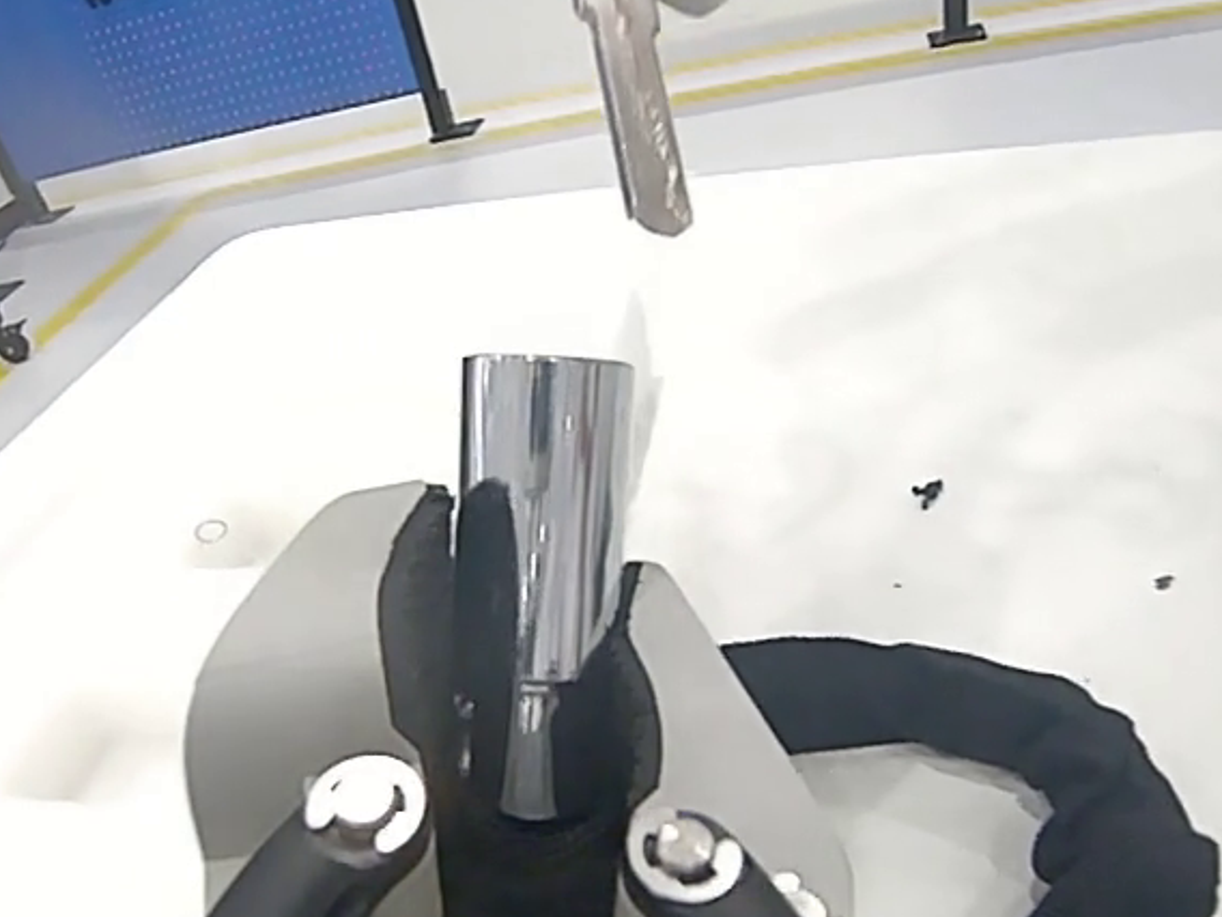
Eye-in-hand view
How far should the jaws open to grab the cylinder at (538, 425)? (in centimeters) Around 1.7 cm.
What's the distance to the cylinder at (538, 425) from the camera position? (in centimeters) Around 10.9 cm.
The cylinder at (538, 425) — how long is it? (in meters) Around 0.048 m.
